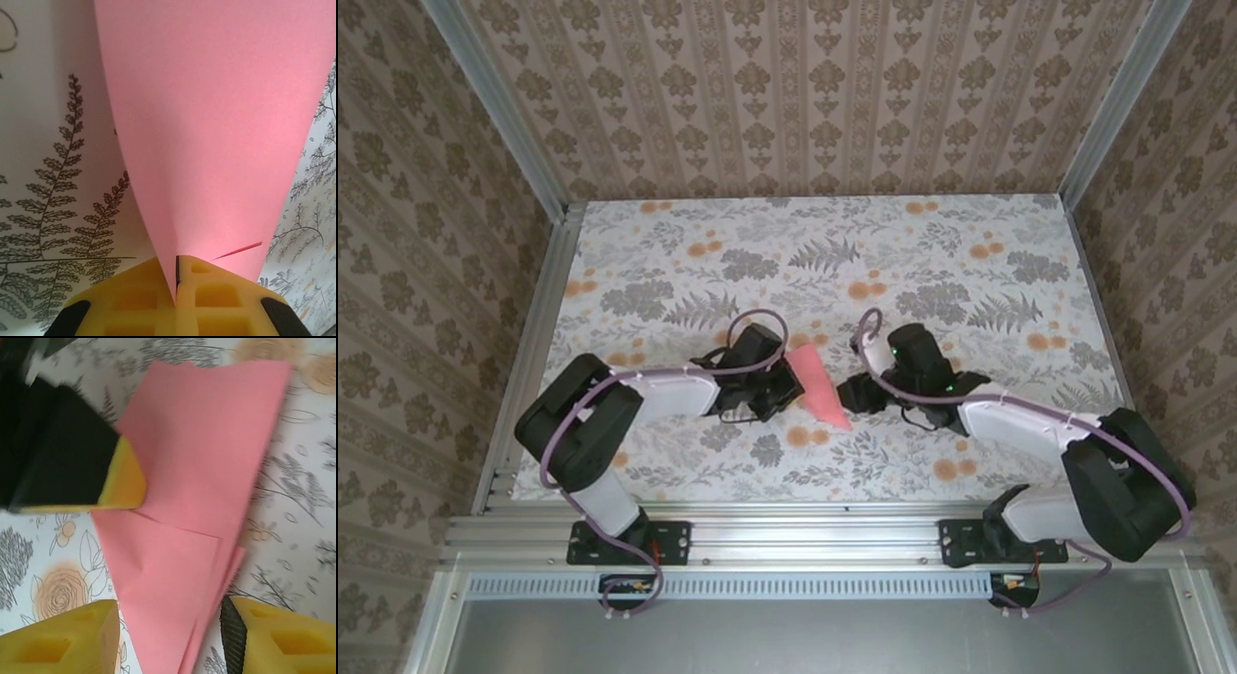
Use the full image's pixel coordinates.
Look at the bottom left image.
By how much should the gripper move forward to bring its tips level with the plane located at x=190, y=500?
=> 87 millimeters.
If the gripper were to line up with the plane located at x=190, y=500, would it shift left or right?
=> Right.
